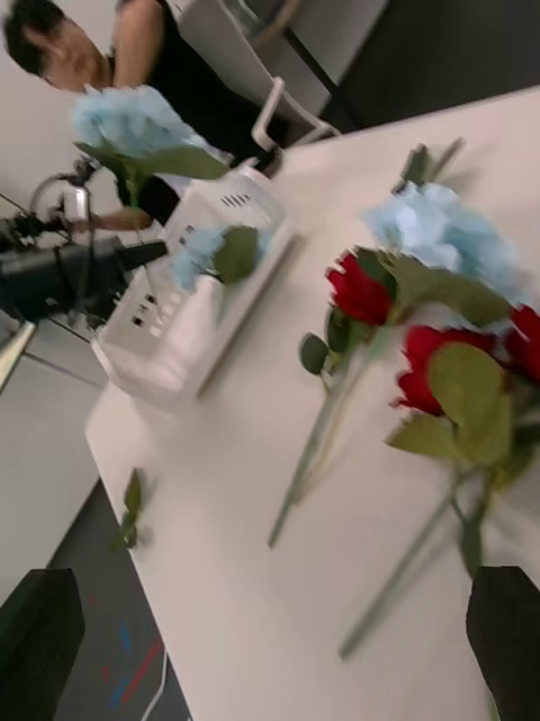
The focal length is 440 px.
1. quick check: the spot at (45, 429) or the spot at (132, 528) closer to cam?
the spot at (132, 528)
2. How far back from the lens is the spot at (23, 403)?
226.0 cm
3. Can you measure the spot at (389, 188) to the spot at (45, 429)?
232.0 cm
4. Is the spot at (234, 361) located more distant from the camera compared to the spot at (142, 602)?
no
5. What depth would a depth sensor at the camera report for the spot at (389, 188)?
57.1 cm
